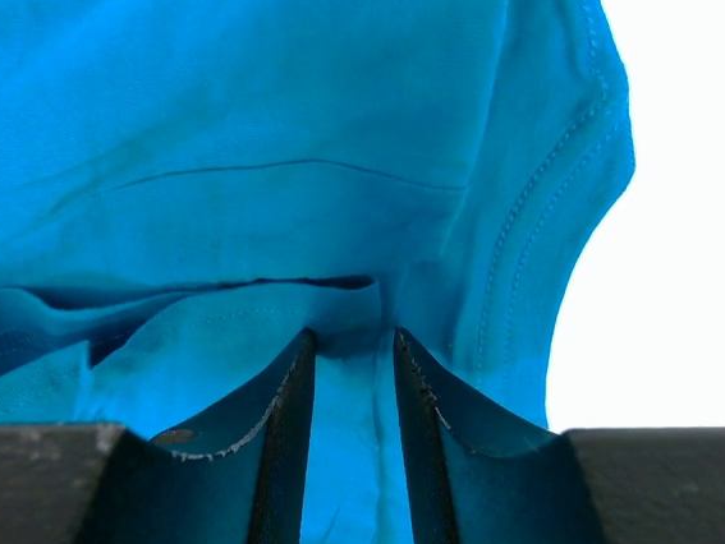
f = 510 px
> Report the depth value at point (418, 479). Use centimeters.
9.6 cm
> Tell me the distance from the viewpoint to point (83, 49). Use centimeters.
14.5 cm
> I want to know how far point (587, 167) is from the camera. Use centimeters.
14.0 cm
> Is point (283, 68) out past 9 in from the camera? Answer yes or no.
no
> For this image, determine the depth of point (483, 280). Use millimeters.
157 mm
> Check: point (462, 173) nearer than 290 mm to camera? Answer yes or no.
yes
